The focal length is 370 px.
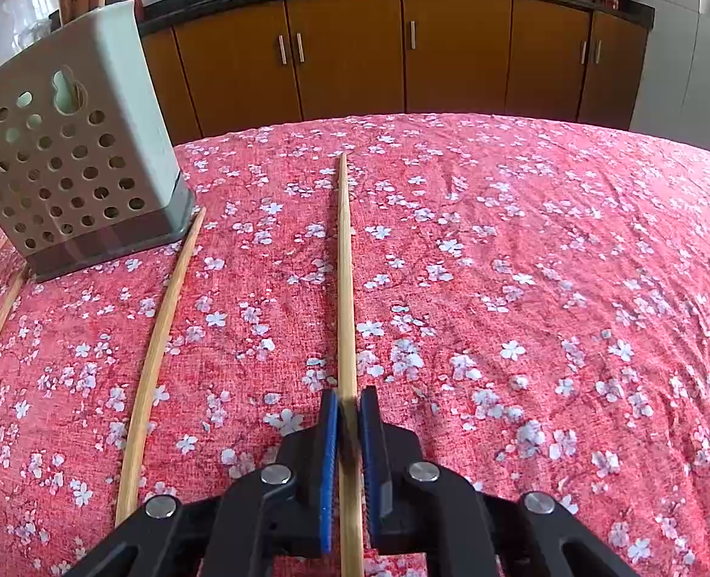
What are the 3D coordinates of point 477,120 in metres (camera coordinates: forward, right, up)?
(0.305, 0.112, 0.154)

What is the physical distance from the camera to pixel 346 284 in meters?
0.17

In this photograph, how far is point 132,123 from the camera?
0.15 meters

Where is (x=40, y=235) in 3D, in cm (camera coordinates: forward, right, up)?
(17.5, -20.1, 3.7)

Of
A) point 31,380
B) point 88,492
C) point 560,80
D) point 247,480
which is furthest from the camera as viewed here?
point 560,80

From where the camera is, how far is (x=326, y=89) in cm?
119.7

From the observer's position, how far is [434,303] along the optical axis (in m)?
0.16

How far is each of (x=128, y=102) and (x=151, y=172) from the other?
43mm

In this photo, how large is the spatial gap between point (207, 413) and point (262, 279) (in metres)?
0.07

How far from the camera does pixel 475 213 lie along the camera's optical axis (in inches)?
8.12

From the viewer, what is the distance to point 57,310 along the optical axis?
0.17 m

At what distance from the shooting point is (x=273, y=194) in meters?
0.23

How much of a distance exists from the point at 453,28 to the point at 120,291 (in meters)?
1.36

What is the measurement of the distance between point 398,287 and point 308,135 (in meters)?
0.18

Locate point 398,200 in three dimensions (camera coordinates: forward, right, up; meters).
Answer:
(0.217, 0.026, 0.052)

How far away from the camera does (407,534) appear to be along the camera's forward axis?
61 mm

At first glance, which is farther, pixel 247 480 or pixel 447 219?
pixel 447 219

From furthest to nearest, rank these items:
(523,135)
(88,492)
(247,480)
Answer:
(523,135) → (88,492) → (247,480)

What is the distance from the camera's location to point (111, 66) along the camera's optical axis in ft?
0.41

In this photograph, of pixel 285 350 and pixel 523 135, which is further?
pixel 523 135

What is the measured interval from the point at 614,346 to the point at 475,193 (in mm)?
126

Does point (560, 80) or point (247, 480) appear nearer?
point (247, 480)

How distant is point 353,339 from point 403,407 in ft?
0.11
